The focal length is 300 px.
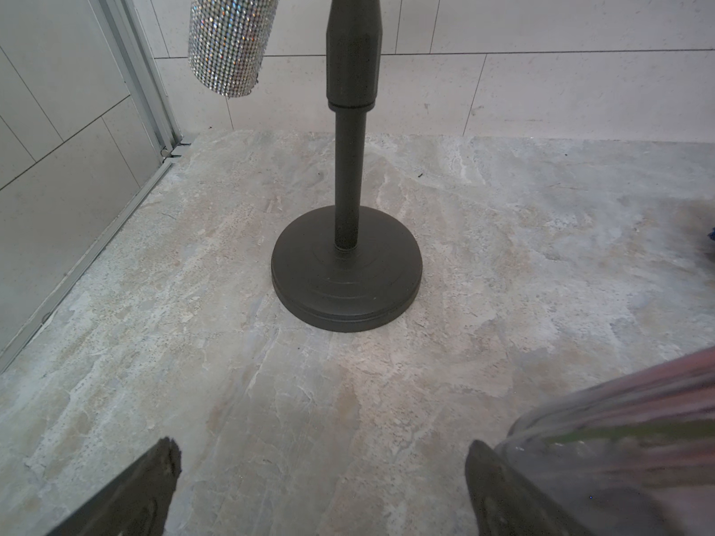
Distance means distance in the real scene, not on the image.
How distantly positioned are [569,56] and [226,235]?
399 mm

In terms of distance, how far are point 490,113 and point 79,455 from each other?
1.543 ft

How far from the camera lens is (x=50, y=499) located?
12.5 cm

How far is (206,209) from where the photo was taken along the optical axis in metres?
0.268

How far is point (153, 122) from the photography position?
0.337 metres

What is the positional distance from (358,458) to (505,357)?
0.101 meters

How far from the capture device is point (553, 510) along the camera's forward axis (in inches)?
2.63

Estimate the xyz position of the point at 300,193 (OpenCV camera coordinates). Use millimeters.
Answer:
(-56, -66, 282)

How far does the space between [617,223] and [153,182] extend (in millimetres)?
437

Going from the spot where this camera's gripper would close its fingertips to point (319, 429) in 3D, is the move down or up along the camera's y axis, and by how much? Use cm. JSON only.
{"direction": "down", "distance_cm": 2.6}

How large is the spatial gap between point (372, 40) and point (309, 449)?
0.595 ft

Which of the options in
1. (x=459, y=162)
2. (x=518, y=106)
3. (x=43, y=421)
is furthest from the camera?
(x=518, y=106)

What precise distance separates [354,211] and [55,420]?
0.208m

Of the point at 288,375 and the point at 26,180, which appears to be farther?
the point at 26,180

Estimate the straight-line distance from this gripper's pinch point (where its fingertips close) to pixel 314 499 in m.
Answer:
0.063

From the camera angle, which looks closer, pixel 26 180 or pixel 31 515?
pixel 31 515

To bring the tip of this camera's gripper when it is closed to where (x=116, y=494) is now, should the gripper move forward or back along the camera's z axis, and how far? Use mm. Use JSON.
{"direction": "back", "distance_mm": 32}

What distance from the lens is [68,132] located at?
9.55 inches

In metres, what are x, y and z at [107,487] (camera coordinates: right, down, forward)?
(-0.059, 0.049, 0.063)

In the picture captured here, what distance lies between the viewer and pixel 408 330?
0.192 meters

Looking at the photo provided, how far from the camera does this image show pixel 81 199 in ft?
0.834

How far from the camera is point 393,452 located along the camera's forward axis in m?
0.149

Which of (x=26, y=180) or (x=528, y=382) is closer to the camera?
(x=528, y=382)

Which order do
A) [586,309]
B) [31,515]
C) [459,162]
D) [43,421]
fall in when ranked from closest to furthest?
1. [31,515]
2. [43,421]
3. [586,309]
4. [459,162]

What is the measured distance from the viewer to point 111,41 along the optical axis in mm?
286

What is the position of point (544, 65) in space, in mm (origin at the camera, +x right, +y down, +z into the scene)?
(202, -207, 360)

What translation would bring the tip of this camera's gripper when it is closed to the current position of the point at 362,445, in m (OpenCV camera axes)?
(0.013, 0.031, 0.057)
